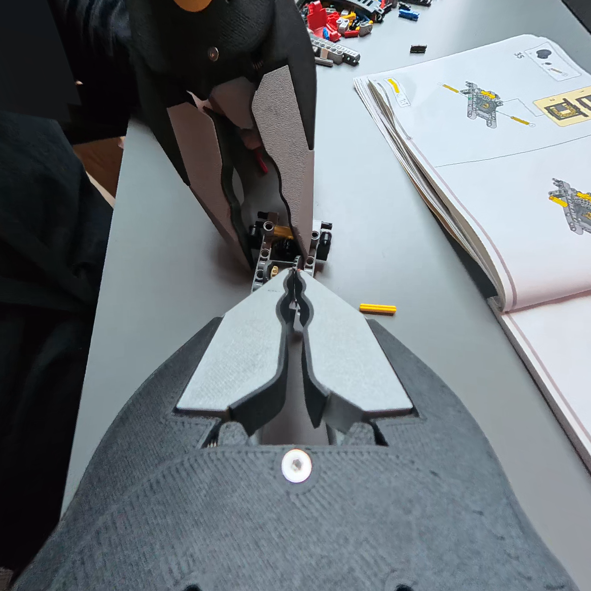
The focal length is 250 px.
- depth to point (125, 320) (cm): 18
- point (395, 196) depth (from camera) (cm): 20
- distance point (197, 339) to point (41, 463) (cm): 17
